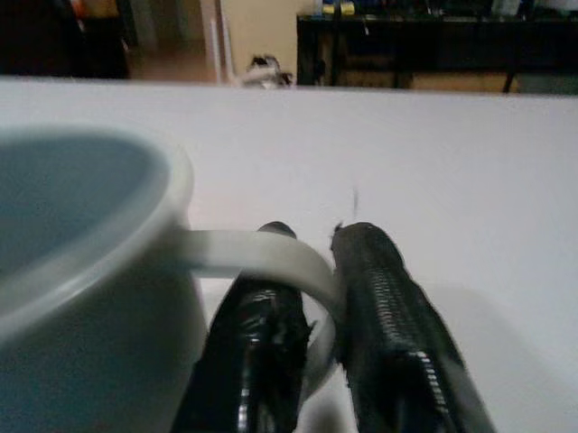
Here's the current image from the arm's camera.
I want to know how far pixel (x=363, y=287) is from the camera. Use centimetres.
Approximately 6.8cm.
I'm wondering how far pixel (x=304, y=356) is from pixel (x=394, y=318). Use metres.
Looks like 0.017m.
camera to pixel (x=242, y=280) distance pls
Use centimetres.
6.7cm or so.
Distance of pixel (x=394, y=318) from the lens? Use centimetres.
The depth is 6.2cm.
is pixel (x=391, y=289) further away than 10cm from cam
no
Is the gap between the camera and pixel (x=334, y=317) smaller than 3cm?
no
